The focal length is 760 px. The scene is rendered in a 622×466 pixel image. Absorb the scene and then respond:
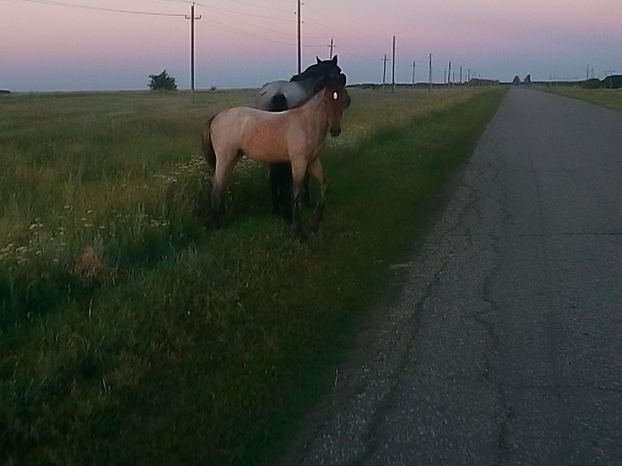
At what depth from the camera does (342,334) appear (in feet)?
19.0

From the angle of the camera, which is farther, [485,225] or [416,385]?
[485,225]

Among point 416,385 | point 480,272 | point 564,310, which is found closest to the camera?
point 416,385

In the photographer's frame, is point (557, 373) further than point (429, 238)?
No

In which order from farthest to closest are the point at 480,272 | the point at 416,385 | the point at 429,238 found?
the point at 429,238 → the point at 480,272 → the point at 416,385

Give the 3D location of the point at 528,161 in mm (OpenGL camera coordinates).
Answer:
(5032, 1648, -17484)

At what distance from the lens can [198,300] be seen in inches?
241

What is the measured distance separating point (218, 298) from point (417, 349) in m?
1.73

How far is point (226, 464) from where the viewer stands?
3.78m

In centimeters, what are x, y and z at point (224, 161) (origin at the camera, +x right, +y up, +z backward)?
(-107, 89, -949)

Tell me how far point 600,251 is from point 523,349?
343 cm

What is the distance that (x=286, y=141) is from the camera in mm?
9009

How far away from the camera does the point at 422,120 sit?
31.2m

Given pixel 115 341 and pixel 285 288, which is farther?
pixel 285 288

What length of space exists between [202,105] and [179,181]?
129ft

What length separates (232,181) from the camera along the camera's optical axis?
36.2ft

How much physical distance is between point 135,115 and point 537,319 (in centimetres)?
3230

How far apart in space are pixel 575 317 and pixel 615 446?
224 cm

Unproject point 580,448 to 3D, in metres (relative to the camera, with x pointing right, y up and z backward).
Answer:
(1.39, -1.12, -3.89)

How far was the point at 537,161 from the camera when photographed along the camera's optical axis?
57.6ft

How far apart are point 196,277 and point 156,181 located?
14.0 feet

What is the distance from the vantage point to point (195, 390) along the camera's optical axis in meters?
4.63

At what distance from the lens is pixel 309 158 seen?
9.03 meters
